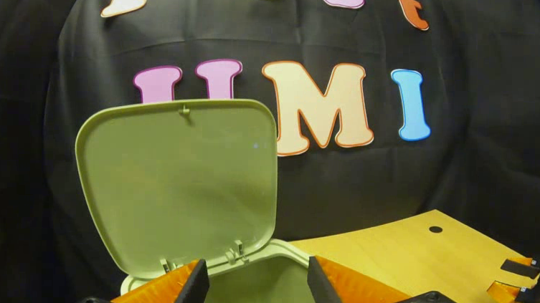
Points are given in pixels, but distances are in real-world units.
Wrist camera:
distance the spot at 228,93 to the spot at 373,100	45.1 cm
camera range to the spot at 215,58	55.5 cm
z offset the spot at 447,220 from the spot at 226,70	12.2 cm
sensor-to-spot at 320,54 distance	61.3 cm
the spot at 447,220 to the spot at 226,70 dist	100.9 cm
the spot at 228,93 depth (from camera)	57.2 cm
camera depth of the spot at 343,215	71.4 cm
